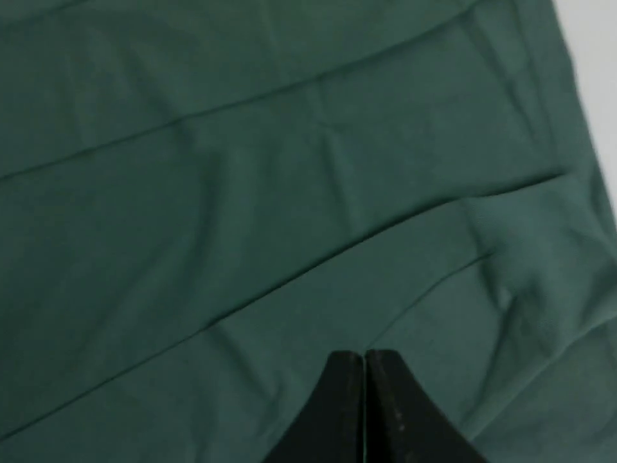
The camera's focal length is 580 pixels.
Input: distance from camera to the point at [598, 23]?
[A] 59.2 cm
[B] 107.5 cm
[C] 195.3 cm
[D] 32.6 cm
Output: [D]
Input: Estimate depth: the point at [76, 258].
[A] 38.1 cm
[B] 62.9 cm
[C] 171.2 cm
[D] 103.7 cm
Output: [A]
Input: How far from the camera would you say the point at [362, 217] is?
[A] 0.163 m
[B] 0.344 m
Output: [B]
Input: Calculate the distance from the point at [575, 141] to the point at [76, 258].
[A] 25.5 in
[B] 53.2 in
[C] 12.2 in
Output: [C]
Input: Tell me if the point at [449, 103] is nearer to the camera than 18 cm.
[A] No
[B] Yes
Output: [A]
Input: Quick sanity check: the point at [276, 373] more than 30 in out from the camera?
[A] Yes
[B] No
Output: [B]
